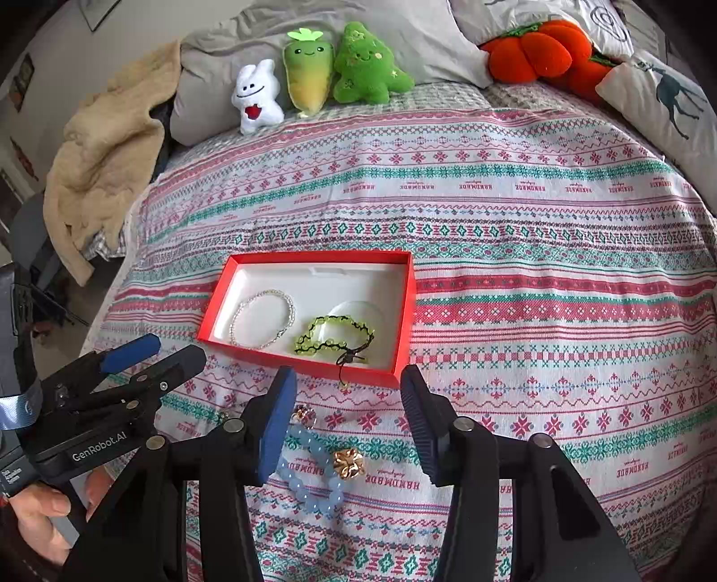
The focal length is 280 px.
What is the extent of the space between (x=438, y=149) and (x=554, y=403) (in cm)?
31.1

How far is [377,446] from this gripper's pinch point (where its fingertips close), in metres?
0.09

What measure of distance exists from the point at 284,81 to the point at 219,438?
67.9 centimetres

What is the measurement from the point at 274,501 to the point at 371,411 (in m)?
0.12

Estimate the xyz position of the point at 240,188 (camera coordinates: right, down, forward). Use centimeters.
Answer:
(-17.8, -18.3, 39.3)

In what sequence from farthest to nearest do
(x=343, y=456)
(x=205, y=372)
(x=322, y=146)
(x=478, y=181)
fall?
(x=322, y=146) > (x=478, y=181) > (x=205, y=372) > (x=343, y=456)

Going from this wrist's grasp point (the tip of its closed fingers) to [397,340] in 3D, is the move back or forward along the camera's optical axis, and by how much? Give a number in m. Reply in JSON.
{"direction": "forward", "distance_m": 0.041}

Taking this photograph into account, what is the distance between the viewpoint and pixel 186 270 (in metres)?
0.34

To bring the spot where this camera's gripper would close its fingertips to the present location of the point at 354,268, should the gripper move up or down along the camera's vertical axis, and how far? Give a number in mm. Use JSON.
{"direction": "up", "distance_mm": 64}

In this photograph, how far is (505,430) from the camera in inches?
6.25

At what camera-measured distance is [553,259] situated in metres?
0.21

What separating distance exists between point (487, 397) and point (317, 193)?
11.95 inches

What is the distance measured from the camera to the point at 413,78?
1.558 ft

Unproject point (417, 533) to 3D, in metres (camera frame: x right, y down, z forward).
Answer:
(0.047, 0.165, 0.140)

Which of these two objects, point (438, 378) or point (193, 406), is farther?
point (193, 406)

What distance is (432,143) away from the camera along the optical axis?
1.008ft

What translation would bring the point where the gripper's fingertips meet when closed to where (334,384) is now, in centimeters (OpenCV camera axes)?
(-1.5, 3.3, 9.5)

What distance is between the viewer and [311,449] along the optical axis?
0.19m

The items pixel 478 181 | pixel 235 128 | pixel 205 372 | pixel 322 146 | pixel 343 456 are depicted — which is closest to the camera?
pixel 343 456

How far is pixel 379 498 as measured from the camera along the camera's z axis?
163 millimetres

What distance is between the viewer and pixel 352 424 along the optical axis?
192mm

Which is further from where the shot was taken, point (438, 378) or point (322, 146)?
point (322, 146)

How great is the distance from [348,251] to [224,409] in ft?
0.62

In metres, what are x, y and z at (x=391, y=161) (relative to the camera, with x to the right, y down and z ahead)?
(0.052, -0.180, 0.318)

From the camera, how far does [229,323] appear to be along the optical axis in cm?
24.1

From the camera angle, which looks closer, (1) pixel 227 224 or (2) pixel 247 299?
(2) pixel 247 299

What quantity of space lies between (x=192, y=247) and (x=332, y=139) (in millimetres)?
257
